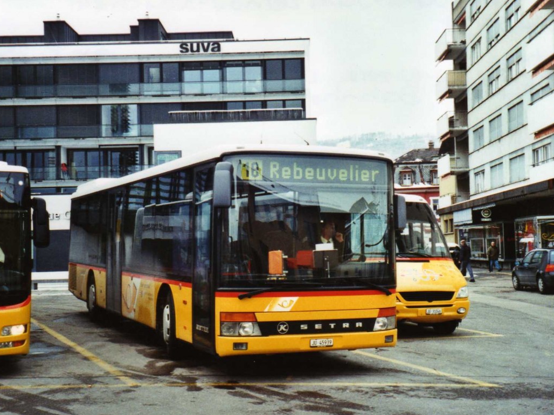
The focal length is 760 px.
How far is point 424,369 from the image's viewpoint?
9.51 metres

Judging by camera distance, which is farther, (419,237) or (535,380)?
(419,237)

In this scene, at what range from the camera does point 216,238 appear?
8.62 m

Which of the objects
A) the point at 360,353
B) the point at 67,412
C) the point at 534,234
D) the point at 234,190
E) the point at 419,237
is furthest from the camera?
the point at 534,234

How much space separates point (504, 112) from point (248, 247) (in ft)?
127

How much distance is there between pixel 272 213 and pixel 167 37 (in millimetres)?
55160

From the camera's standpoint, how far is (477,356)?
35.1ft

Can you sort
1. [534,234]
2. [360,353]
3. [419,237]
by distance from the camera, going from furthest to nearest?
[534,234] > [419,237] > [360,353]

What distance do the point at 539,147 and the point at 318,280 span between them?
32.9m

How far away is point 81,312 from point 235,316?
10702 millimetres

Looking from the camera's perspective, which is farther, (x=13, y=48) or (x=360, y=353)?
(x=13, y=48)

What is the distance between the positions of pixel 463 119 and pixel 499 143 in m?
9.49

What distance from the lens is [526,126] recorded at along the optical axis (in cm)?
4104

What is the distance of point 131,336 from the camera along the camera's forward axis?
13.4 meters

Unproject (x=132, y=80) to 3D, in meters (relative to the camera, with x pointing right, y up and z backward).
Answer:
(-10.15, 8.95, -53.36)

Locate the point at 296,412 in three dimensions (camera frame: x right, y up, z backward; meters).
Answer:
(0.18, -1.90, -7.02)

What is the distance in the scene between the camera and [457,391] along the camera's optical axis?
317 inches

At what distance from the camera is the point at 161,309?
1093cm

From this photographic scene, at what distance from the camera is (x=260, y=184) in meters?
8.75

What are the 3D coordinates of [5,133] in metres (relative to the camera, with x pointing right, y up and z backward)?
(-19.12, 5.23, -53.15)

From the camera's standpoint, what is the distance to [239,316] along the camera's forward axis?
8539mm

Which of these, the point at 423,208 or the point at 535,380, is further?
the point at 423,208

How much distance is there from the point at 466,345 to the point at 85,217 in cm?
858
